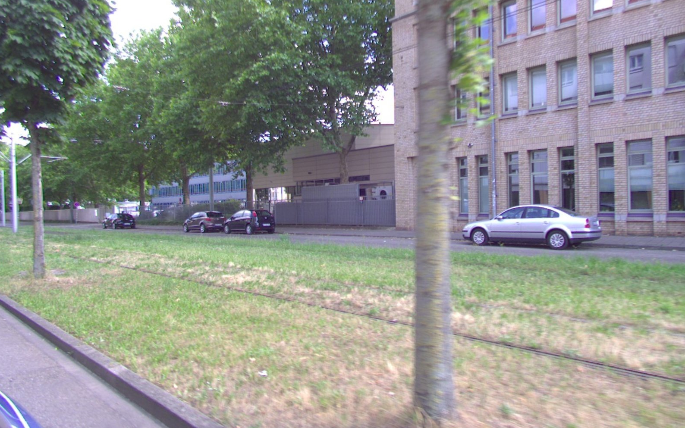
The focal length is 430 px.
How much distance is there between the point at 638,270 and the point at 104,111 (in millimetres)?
41853

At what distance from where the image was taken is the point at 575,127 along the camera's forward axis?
17.0 metres

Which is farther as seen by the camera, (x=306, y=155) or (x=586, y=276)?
(x=306, y=155)

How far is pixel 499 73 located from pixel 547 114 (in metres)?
17.9

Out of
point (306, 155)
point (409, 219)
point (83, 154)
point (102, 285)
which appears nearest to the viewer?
point (102, 285)

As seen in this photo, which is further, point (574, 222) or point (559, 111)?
point (559, 111)

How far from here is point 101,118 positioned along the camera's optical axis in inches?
1641

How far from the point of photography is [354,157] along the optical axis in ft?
97.7

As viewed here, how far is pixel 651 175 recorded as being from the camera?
51.5 ft

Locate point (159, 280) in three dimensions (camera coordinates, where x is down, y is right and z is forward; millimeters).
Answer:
(1344, -3769, 9145)

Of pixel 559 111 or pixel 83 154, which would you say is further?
pixel 83 154

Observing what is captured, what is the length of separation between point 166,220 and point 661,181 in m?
43.8

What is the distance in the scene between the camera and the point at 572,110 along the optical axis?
1707 cm

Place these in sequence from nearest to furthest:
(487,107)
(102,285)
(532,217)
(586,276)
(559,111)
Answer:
(487,107)
(586,276)
(102,285)
(532,217)
(559,111)

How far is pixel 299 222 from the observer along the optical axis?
96.6ft

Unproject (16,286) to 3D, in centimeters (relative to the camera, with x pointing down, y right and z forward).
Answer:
(135, -622, 857)

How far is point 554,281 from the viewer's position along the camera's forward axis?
7.62 meters

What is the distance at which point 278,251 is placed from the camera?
14533 mm

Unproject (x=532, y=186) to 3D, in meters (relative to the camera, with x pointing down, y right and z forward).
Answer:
(-1.17, 8.47, 18.68)

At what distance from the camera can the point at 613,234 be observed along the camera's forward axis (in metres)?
16.2

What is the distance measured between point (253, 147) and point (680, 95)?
22382 millimetres

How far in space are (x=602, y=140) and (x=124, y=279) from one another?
1690 centimetres

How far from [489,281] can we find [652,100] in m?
12.7
